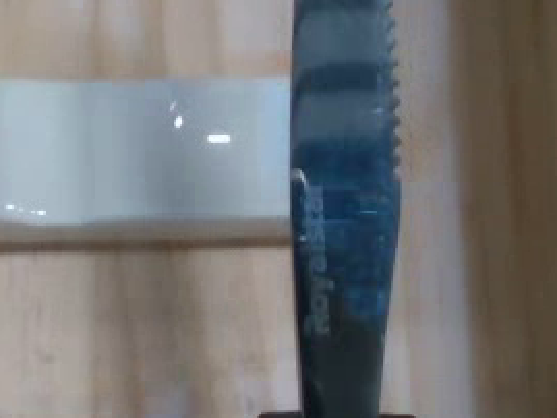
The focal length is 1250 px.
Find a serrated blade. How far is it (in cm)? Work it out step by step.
Pixel: (344, 158)
Endpoints: (290, 143), (396, 143)
Apparent span = 396 - 290 = 106 px
Physical span ≈ 1.5 cm
Depth = focal length * physical span / apparent span = 1250 * 1.5 / 106 = 17.7 cm
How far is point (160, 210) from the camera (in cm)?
25.4
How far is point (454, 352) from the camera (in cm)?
26.6
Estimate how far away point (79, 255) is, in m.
0.266
